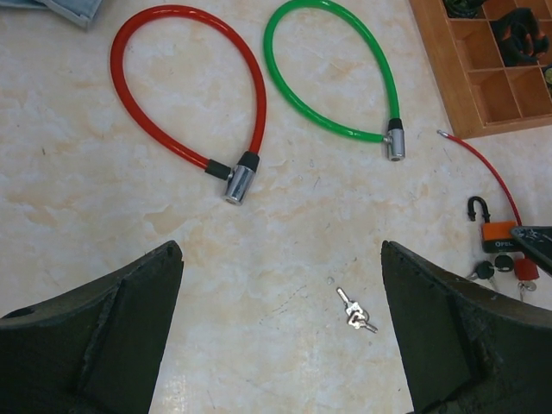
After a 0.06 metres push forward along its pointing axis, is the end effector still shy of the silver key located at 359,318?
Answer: yes
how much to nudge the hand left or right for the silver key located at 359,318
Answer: right: 0.092 metres
